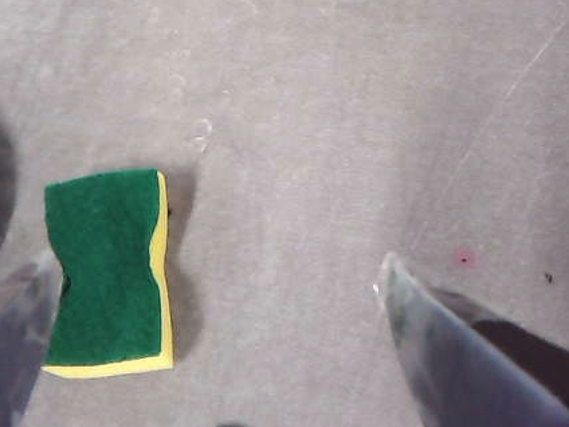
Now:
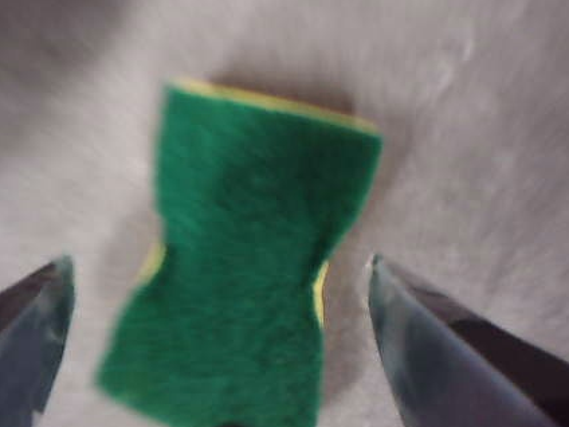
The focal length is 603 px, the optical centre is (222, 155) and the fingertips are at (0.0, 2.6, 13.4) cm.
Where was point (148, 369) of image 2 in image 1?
[62, 334]
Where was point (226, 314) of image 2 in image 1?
[98, 286]
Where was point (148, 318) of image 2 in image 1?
[61, 308]
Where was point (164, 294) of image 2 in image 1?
[66, 293]
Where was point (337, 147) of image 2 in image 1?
[135, 182]
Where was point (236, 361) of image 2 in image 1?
[108, 307]
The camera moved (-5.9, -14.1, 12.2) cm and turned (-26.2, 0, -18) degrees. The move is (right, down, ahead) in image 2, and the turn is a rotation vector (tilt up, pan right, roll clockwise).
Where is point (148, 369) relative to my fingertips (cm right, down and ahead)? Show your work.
In image 1: (62, 334)
Lens distortion: small
Without the rotation = (62, 334) rotated by (26.2, 0, 18) degrees = (60, -1)
Shift in y = -1 - 369 = -370 px
Pixels from centre = -1 - 155 = -156 px
Depth = (focal length × move down - pixels from centre × move ahead) / shift = (603 × (-14.1) - (-156) × 12.2) / (-370) = (-8502.3 - (-1903.2)) / (-370) = -6599.1 / (-370) = 17.8 cm
Right of the camera = (x - centre x) × depth / focal length = (148 - 222) × 17.8 / 603 = -2.2 cm
Down from the camera = (y - centre y) × depth / focal length = (369 - 155) × 17.8 / 603 = 6.3 cm
Offset = (right, down, depth) - fingertips = (-2.2, 6.3, 17.8) - (0.0, 2.6, 13.4) = (-2.2, 3.7, 4.4) cm
Would the fingertips close on that exact spot? no
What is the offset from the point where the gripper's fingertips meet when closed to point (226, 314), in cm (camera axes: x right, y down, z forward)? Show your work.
In image 1: (98, 286)
Lens distortion: small
Without the rotation = (98, 286) rotated by (26.2, 0, 18) degrees = (105, -37)
Shift in y = -37 - 314 = -351 px
Pixels from centre = -37 - 155 = -192 px
Depth = (focal length × move down - pixels from centre × move ahead) / shift = (603 × (-14.1) - (-192) × 12.2) / (-351) = (-8502.3 - (-2342.4)) / (-351) = -6159.9 / (-351) = 17.5 cm
Right of the camera = (x - centre x) × depth / focal length = (226 - 222) × 17.5 / 603 = 0.1 cm
Down from the camera = (y - centre y) × depth / focal length = (314 - 155) × 17.5 / 603 = 4.6 cm
Offset = (right, down, depth) - fingertips = (0.1, 4.6, 17.5) - (0.0, 2.6, 13.4) = (0.1, 2.0, 4.1) cm
Would the fingertips close on that exact spot? no
